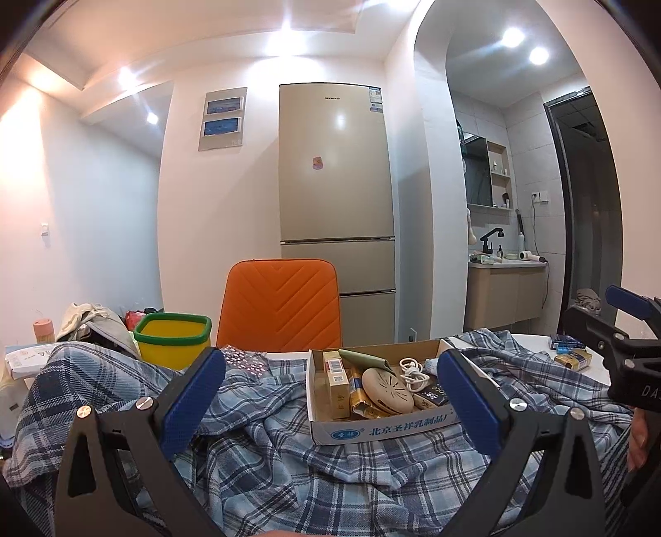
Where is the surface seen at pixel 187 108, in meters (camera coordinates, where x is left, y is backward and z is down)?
(1.043, -1.351, -1.229)

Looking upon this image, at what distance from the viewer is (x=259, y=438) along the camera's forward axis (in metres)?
0.218

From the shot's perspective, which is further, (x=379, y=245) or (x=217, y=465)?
(x=379, y=245)

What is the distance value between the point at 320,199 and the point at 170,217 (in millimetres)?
1109

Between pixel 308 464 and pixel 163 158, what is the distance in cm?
194.8

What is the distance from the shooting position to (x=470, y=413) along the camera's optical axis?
0.071 metres

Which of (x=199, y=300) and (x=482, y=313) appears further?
(x=199, y=300)

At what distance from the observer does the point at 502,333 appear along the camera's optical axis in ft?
1.484

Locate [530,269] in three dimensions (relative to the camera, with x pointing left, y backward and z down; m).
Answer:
(-1.375, -1.335, -0.043)

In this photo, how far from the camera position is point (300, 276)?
70.6cm

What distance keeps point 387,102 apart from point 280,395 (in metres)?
1.948

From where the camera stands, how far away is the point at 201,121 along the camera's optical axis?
54.50 inches

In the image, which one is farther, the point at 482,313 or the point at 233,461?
the point at 482,313

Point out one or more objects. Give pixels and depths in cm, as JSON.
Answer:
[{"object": "shallow cardboard box", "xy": [384, 432], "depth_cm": 23.6}, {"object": "fridge", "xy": [335, 207], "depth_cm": 108.2}, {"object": "blue plaid cloth", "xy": [269, 463], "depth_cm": 19.3}]

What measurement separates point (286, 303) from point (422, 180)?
1061 mm

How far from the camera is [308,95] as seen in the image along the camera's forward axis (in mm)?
997

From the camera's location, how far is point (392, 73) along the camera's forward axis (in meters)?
1.378

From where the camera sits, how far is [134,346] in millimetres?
320
